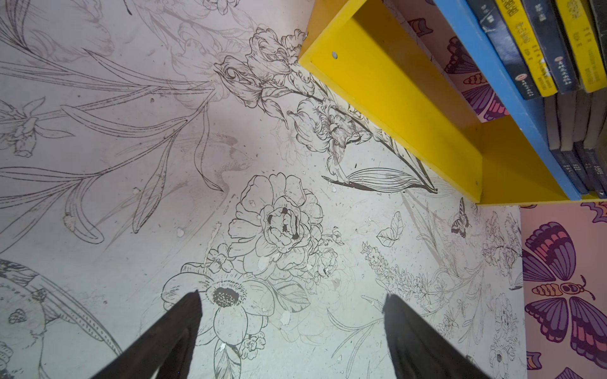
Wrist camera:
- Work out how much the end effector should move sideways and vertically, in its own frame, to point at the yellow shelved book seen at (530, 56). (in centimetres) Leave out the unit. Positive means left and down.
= -22.2, -9.9
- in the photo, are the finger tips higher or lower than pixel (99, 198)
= lower
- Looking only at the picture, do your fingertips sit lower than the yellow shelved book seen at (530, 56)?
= yes
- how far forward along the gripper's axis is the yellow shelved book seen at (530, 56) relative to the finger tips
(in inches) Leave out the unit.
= 6.3
